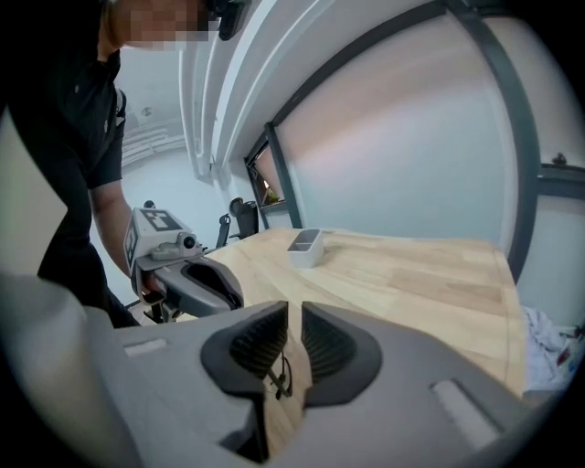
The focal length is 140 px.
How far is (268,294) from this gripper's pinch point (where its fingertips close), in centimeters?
27.8

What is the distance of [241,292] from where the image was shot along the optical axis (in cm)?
14.8

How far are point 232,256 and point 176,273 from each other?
68.6cm

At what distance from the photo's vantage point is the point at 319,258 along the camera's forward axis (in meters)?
0.461

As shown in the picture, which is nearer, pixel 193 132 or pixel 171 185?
pixel 193 132

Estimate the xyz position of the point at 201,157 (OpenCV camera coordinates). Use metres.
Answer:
(-1.482, -1.218, 1.812)

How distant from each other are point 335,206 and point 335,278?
2.863 feet

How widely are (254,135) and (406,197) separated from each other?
168.7 centimetres

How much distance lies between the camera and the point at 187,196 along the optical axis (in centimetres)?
229.0

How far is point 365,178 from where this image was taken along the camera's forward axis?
81.0cm

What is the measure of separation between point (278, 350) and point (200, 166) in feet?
9.705

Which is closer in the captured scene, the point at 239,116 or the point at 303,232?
the point at 303,232

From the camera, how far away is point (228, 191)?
8.284 ft

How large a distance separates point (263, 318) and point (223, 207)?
2892 millimetres

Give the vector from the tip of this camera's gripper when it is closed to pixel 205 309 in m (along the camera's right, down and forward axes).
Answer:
(-0.079, 0.022, 0.004)

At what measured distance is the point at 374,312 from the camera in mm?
210

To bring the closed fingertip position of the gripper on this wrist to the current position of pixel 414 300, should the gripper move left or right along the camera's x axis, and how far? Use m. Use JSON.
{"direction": "right", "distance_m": 0.233}

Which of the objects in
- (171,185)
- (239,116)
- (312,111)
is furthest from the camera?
(171,185)

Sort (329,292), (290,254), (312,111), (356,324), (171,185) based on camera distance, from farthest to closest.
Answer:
(171,185) → (312,111) → (290,254) → (329,292) → (356,324)

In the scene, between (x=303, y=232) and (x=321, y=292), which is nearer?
(x=321, y=292)

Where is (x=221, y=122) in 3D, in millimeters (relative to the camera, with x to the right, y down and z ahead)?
(-840, -1290, 1245)

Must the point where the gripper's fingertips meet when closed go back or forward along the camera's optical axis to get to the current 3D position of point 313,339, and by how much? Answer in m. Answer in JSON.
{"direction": "back", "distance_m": 0.021}

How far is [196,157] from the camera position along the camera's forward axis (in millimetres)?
1762

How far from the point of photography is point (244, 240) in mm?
1090

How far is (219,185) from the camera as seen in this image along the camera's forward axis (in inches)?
97.37

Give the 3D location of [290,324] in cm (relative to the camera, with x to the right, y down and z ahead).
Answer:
(-0.7, 18.0, 24.4)

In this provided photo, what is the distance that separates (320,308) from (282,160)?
1.517 meters
